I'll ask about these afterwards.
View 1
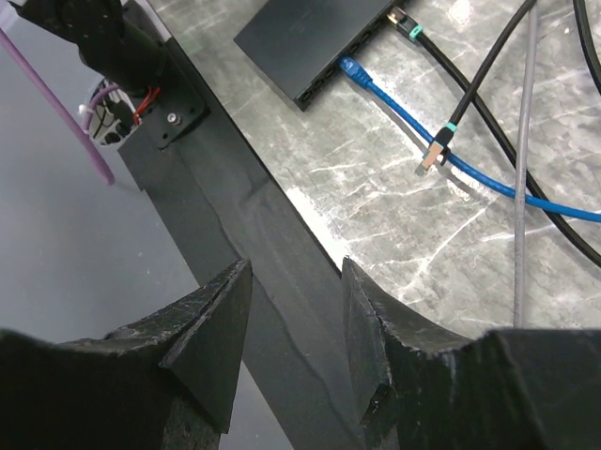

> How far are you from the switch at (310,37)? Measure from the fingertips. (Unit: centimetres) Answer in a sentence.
It's 25.9 cm.
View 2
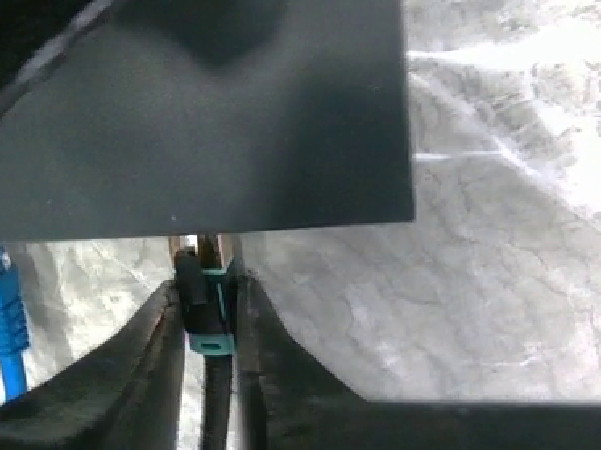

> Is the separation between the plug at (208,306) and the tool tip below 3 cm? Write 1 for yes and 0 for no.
1
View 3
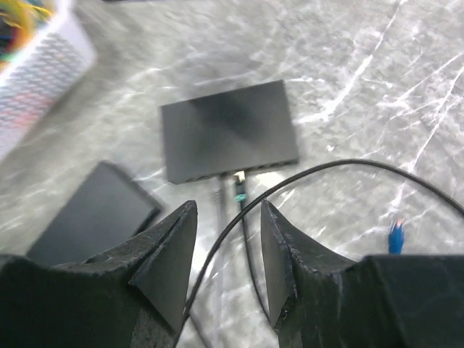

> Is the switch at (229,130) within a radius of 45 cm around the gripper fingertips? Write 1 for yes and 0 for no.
1
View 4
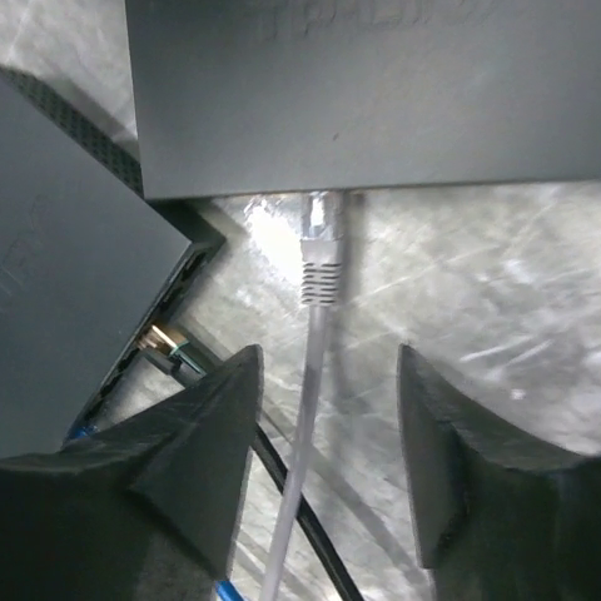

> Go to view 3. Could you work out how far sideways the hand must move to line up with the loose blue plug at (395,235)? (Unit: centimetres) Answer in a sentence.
It comes to 16.9 cm right.
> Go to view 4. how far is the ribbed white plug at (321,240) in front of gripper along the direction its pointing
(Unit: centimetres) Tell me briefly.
3.9 cm along the approach axis.
